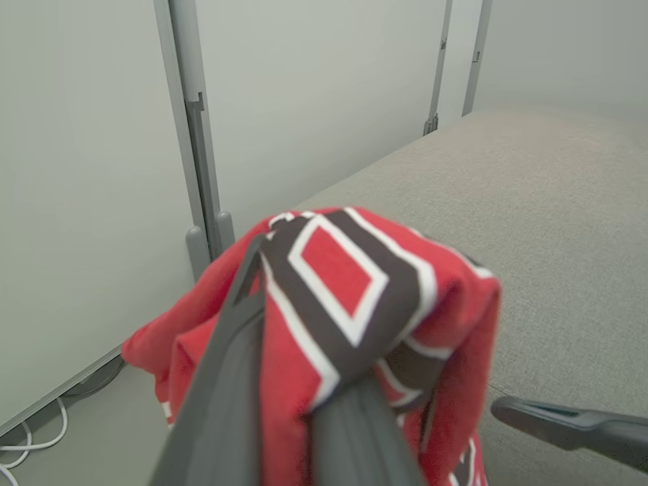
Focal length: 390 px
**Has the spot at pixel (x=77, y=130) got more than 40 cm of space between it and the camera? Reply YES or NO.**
YES

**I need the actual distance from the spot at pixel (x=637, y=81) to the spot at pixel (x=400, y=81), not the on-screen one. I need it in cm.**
66.4 cm

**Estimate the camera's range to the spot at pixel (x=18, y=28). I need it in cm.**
42.1 cm

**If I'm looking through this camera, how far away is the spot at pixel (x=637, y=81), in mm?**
1112 mm

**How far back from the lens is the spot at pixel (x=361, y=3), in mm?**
941 mm

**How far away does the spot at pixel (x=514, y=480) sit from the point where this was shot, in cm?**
36.2 cm

